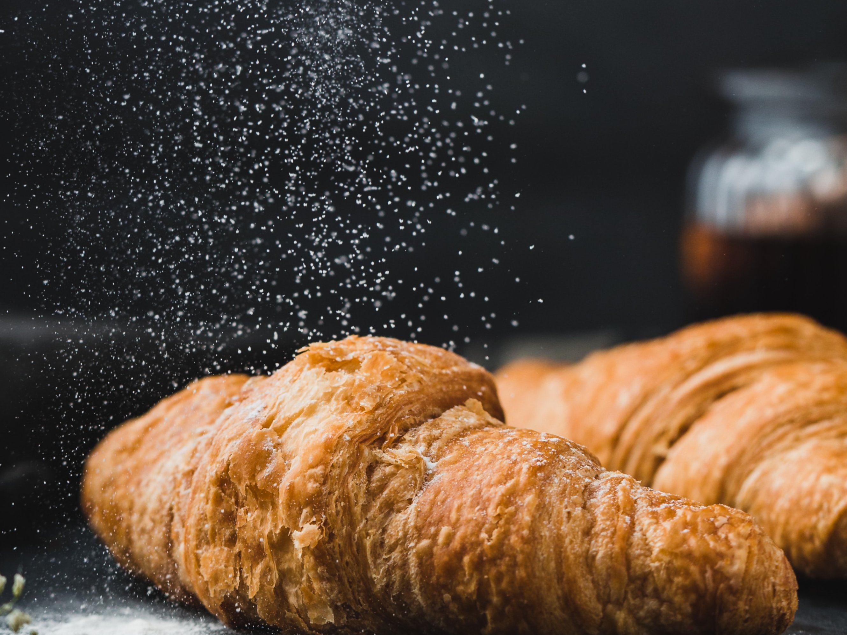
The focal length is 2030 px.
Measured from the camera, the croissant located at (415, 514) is 0.37 m away.
